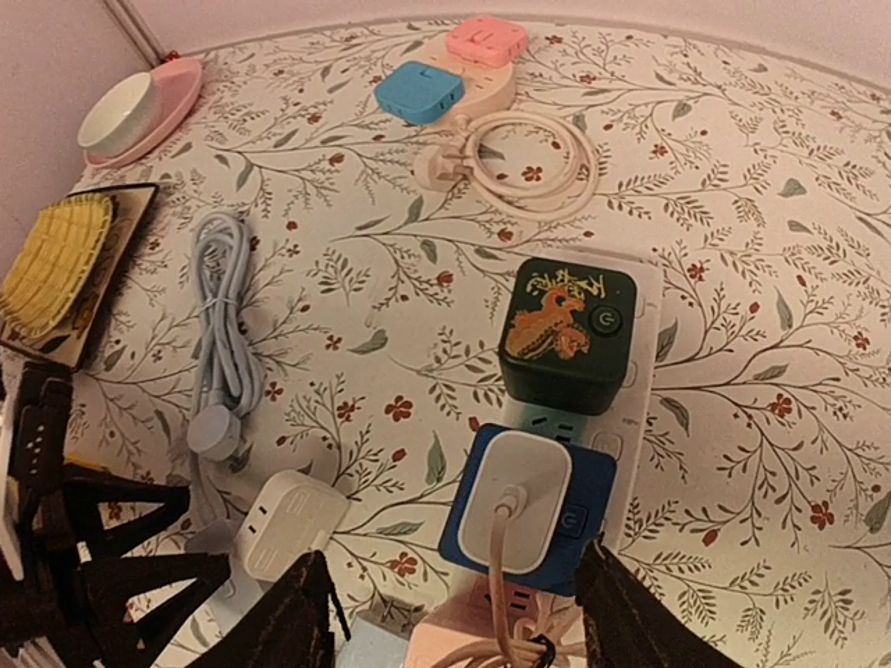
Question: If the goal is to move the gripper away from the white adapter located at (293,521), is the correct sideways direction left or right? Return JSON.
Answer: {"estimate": "right"}

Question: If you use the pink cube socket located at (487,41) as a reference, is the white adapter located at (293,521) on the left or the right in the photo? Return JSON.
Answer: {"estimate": "left"}

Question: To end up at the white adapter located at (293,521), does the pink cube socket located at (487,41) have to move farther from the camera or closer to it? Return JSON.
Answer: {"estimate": "closer"}

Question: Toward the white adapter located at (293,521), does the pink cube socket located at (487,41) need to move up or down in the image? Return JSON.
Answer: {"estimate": "down"}

